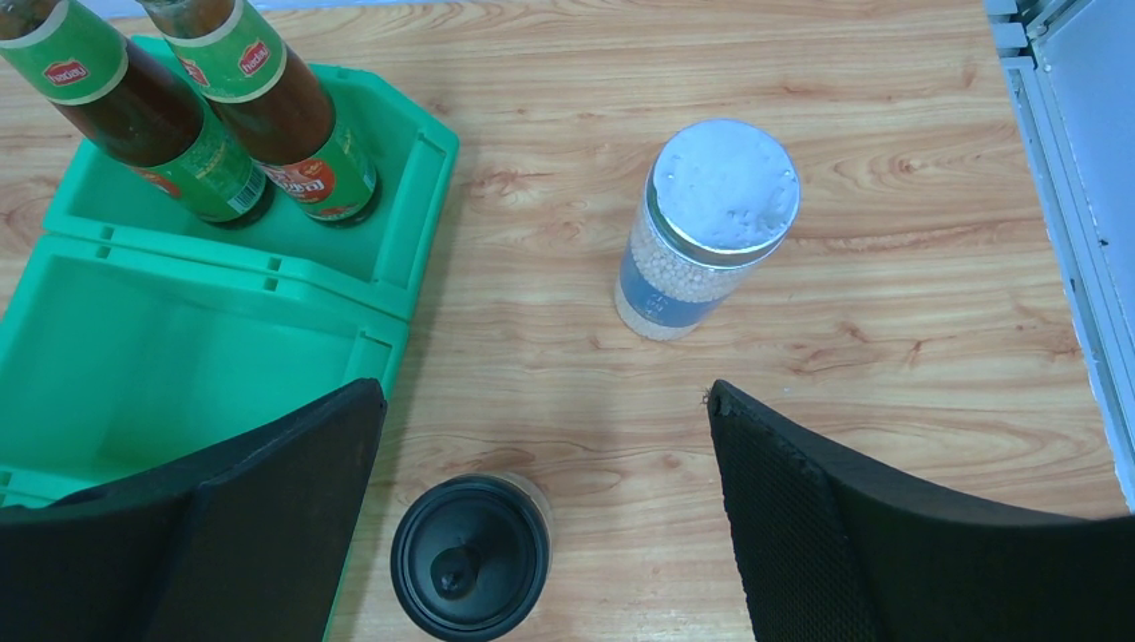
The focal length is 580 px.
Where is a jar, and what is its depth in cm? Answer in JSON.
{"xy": [719, 207], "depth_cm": 21.5}
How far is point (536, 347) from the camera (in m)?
0.354
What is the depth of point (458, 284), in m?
0.364
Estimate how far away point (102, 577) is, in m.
0.063
